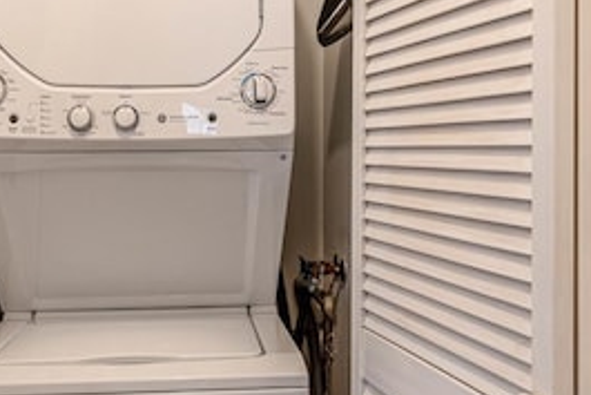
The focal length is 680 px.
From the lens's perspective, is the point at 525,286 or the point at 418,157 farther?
the point at 418,157

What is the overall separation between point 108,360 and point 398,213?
0.64 m

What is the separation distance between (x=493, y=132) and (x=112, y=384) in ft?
2.65

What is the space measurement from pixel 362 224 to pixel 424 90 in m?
0.35

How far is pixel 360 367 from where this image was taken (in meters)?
1.36

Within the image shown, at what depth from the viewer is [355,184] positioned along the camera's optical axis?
4.43ft

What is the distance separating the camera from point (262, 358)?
1.37 meters

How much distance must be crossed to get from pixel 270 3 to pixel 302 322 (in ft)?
2.91

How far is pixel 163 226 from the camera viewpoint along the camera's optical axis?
1.58m

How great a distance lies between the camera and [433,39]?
103 centimetres

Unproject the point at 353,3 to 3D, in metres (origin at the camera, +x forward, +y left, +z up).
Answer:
(1.39, -0.12, 0.40)

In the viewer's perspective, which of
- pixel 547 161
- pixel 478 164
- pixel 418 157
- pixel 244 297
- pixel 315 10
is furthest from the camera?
pixel 315 10

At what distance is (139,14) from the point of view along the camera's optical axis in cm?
140

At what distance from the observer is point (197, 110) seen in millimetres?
1423

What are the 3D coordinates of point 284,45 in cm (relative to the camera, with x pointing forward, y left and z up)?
(145, 3, 33)

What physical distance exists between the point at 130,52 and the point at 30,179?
36cm

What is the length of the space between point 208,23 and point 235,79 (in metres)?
0.13

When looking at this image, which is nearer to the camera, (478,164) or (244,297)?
(478,164)

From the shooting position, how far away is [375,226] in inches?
50.6

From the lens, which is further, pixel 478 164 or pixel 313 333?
pixel 313 333

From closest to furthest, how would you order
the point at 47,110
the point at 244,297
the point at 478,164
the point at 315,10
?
the point at 478,164 → the point at 47,110 → the point at 244,297 → the point at 315,10

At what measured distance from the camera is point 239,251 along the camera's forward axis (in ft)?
5.38

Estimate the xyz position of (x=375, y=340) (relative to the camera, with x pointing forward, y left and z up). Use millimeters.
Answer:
(1278, -141, -255)
